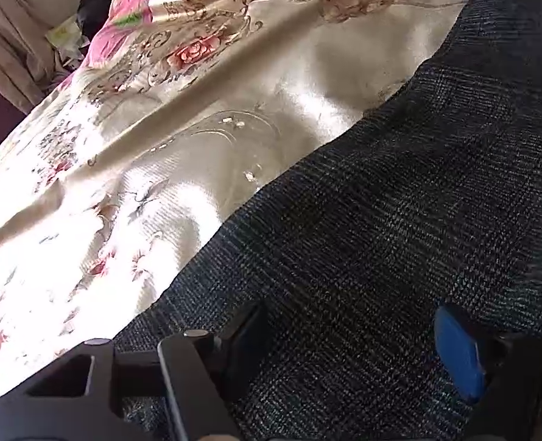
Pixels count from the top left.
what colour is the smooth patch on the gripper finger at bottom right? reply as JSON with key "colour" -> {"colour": "blue"}
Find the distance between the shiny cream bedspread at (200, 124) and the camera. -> The depth is 405 millimeters.
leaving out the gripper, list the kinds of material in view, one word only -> Fabric
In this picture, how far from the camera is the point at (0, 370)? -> Approximately 313 millimeters.
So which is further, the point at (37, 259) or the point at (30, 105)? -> The point at (30, 105) sits farther back.
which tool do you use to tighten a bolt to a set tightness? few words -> a torque wrench
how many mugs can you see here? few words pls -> none in view
